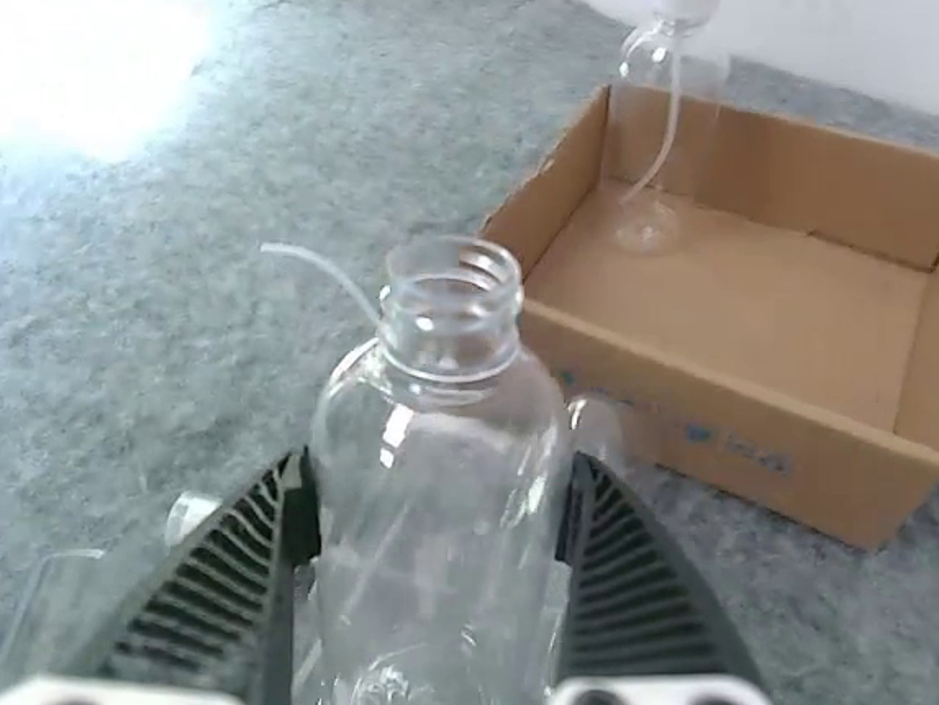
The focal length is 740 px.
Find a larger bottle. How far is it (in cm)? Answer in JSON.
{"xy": [441, 435], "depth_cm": 11.8}
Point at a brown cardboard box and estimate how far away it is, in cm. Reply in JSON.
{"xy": [784, 345], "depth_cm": 34.2}
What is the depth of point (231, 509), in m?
0.115
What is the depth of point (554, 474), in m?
0.127
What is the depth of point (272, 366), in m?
0.342
